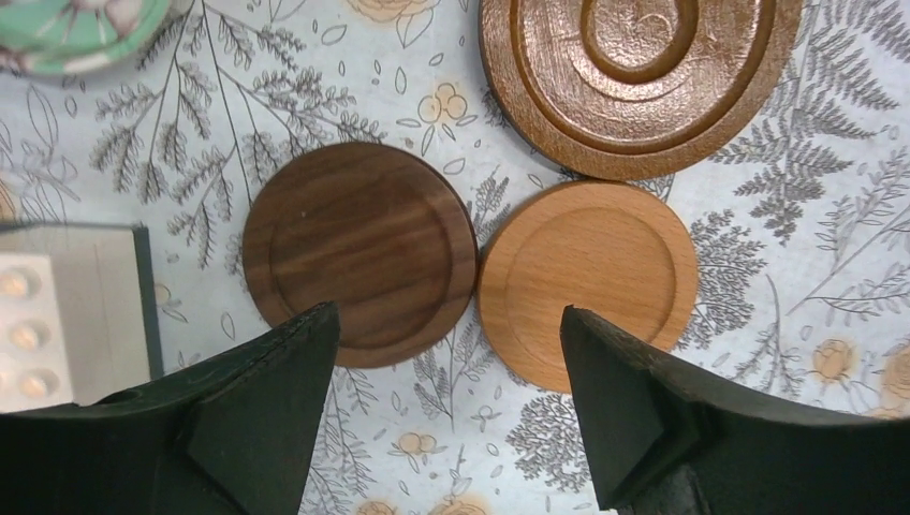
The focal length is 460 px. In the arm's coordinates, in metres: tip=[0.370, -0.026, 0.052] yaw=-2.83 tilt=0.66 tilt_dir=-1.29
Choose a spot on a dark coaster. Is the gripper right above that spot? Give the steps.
Dark coaster: at (360, 252)
Where the gripper would land: (449, 291)
Error right in the picture ≈ -0.034 m
Error up in the picture ≈ 0.015 m
Picture right, in the arm's axes = (cos(yaw), sin(yaw)) = (cos(-2.83), sin(-2.83)) = (-0.952, -0.307)
Picture up, in the arm's axes = (-sin(yaw), cos(yaw)) = (0.307, -0.952)
Move = error right × picture right + error up × picture up = -0.034 × (-0.952, -0.307) + 0.015 × (0.307, -0.952) = (0.037, -0.004) m
New position = tip + move = (0.370, -0.026) + (0.037, -0.004) = (0.407, -0.030) m
Length of the move = √(0.037² + (-0.004)²) = 0.037 m
Lined up (within 0.02 m)? 0.037 ≥ 0.02, so no
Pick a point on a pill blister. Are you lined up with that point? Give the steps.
Pill blister: at (45, 314)
Where the gripper would land: (449, 291)
Error right in the picture ≈ -0.118 m
Error up in the picture ≈ 0.005 m (measured in the arm's xy plane; from this camera angle, the point appears below the landing spot)
Picture right, in the arm's axes = (cos(yaw), sin(yaw)) = (cos(-2.83), sin(-2.83)) = (-0.952, -0.307)
Picture up, in the arm's axes = (-sin(yaw), cos(yaw)) = (0.307, -0.952)
Move = error right × picture right + error up × picture up = -0.118 × (-0.952, -0.307) + 0.005 × (0.307, -0.952) = (0.114, 0.031) m
New position = tip + move = (0.370, -0.026) + (0.114, 0.031) = (0.484, 0.005) m
Length of the move = √(0.114² + 0.031²) = 0.118 m
Lined up (within 0.02 m)? 0.118 ≥ 0.02, so no
